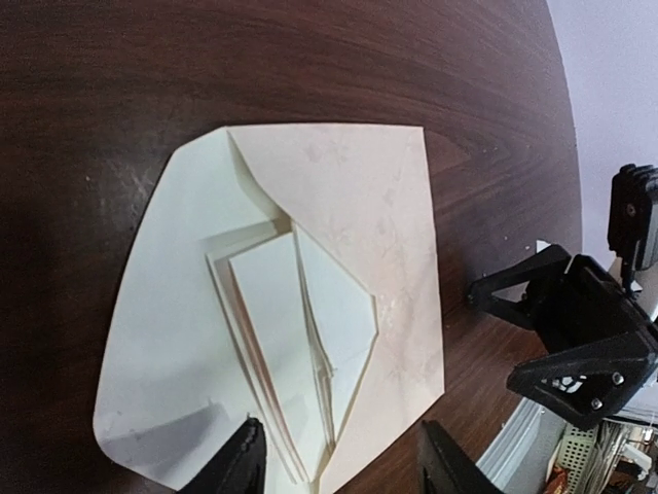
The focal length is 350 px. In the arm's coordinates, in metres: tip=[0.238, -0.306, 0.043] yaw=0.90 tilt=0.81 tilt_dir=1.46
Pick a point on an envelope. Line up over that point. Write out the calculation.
Envelope: at (345, 187)
Where the gripper would land: (275, 396)
Gap right in the image ≈ 0.033 m
Gap up in the image ≈ 0.080 m
Image right, in the arm's axes = (cos(yaw), sin(yaw)) = (cos(0.90), sin(0.90)) = (0.622, 0.783)
Image up, in the arm's axes = (-sin(yaw), cos(yaw)) = (-0.783, 0.622)
Move = gap right × image right + gap up × image up = 0.033 × (0.622, 0.783) + 0.080 × (-0.783, 0.622) = (-0.042, 0.076) m
Target = tip + move = (0.238, -0.306) + (-0.042, 0.076) = (0.196, -0.230) m
Length of the move = √((-0.042)² + 0.076²) = 0.087 m
Lined up to begin with (within 0.02 m)? 0.087 ≥ 0.02, so no
